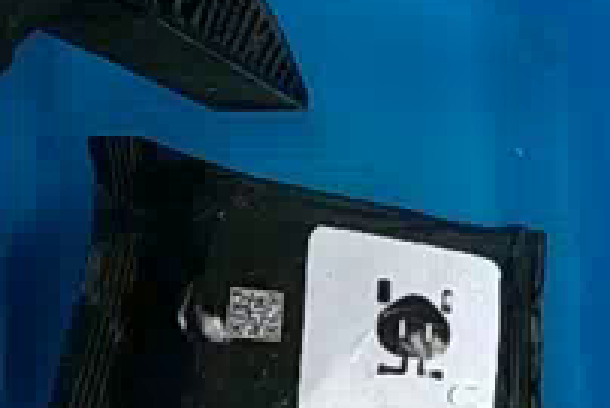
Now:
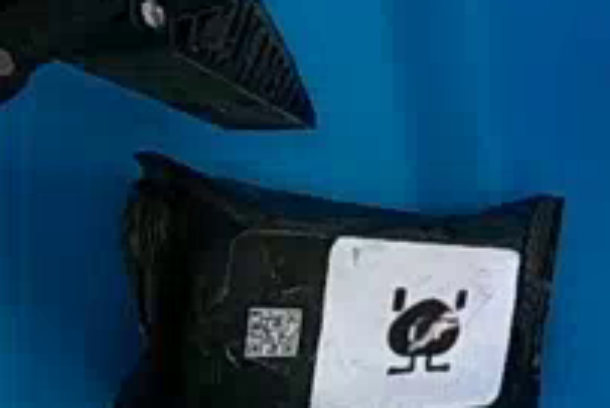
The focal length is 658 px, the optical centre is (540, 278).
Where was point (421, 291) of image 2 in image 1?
out of view
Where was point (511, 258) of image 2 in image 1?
out of view
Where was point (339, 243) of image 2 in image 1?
out of view
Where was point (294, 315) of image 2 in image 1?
out of view
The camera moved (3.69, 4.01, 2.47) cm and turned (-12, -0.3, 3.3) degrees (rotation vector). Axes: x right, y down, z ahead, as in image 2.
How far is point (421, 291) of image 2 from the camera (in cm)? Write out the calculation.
In image 1: out of view, so can't triangulate
Depth ≈ 19.7 cm
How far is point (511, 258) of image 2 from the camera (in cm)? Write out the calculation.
In image 1: out of view, so can't triangulate
Depth ≈ 21.7 cm
